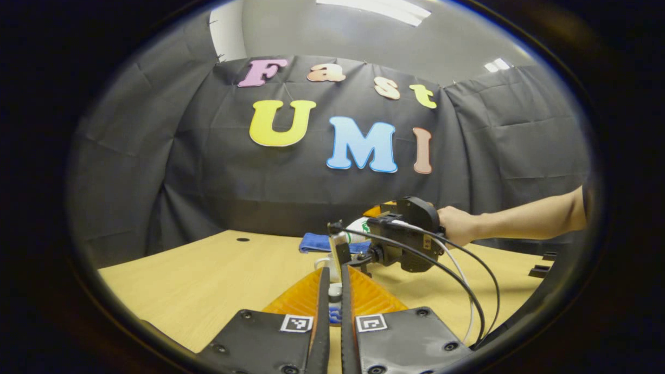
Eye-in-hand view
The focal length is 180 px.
Quick one: depth of the spot at (319, 161) (cm)?
~84.1 centimeters.
How far is the spot at (289, 259) located from the spot at (464, 202) (cm)?
~102.8 centimeters.
The spot at (401, 68): how much farther than the spot at (321, 110) (cm)?
~22.2 centimeters.
What distance is the spot at (479, 189) from the camera at (cm)?
~76.4 centimeters.
What's the depth of the spot at (464, 202) in this frame (cm)?
~84.4 centimeters.
Estimate the distance that separates the spot at (321, 110) and the spot at (233, 232). Measure in cm.
~88.4 centimeters.
